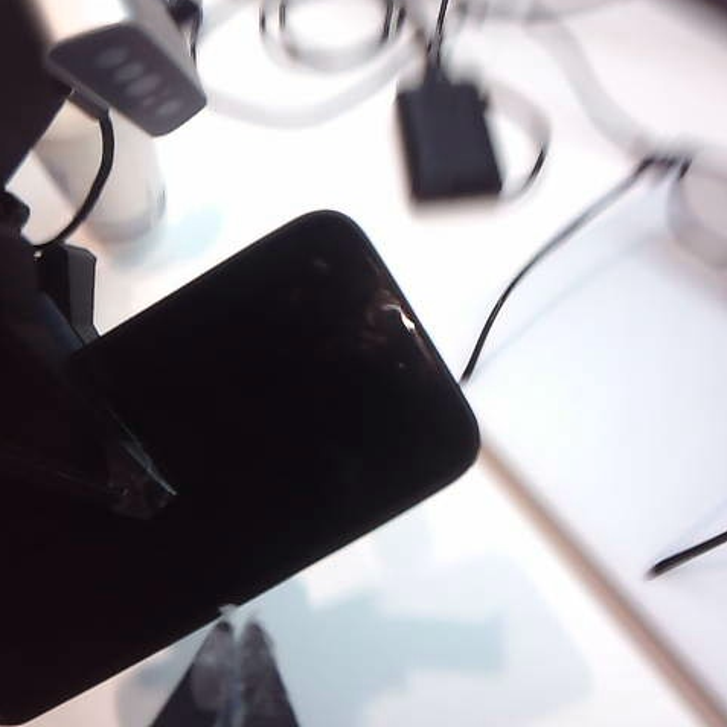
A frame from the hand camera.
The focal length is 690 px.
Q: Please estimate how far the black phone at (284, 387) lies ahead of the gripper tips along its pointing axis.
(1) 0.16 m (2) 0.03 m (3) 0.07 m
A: (3) 0.07 m
